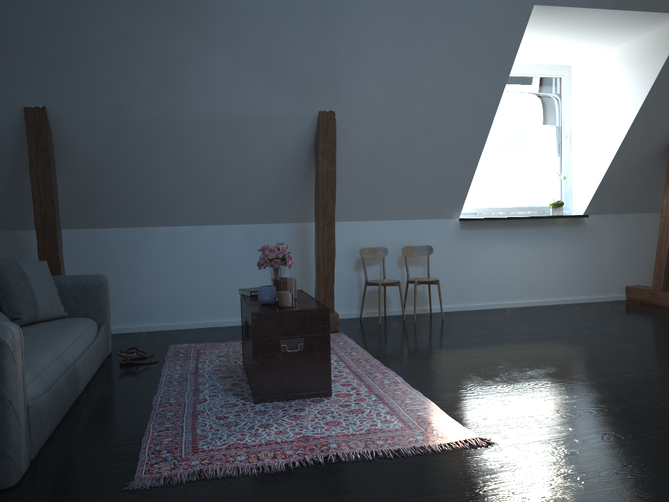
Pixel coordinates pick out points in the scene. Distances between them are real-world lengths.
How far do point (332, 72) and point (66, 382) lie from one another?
9.62 feet

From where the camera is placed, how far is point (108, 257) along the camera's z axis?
520cm

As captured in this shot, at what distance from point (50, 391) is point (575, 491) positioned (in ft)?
7.50

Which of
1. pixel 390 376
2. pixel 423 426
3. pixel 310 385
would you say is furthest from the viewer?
pixel 390 376

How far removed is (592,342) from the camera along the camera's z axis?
4352 mm

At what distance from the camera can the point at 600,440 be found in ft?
8.07

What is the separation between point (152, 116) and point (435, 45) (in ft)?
7.50

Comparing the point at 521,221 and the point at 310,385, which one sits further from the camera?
the point at 521,221

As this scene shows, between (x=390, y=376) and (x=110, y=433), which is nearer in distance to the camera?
(x=110, y=433)

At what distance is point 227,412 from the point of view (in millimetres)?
2952

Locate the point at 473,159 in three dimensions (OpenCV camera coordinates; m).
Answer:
(1.31, -0.86, 5.43)

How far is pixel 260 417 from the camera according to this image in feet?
9.41

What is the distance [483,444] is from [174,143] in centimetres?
343

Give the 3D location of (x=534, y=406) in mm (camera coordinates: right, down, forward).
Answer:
(1009, 784, 2928)

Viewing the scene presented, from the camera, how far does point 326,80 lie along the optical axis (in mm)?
4585

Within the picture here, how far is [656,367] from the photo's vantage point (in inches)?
142

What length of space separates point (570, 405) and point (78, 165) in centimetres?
399

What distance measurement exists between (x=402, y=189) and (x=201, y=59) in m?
2.21

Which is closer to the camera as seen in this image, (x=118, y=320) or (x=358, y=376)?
(x=358, y=376)

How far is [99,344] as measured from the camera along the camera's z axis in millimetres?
3964

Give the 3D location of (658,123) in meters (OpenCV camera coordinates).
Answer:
(3.11, -1.22, 5.55)

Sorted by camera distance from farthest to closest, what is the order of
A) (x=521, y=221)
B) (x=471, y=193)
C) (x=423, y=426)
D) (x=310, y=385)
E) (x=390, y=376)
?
(x=471, y=193)
(x=521, y=221)
(x=390, y=376)
(x=310, y=385)
(x=423, y=426)

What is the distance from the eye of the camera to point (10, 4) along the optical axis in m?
3.79
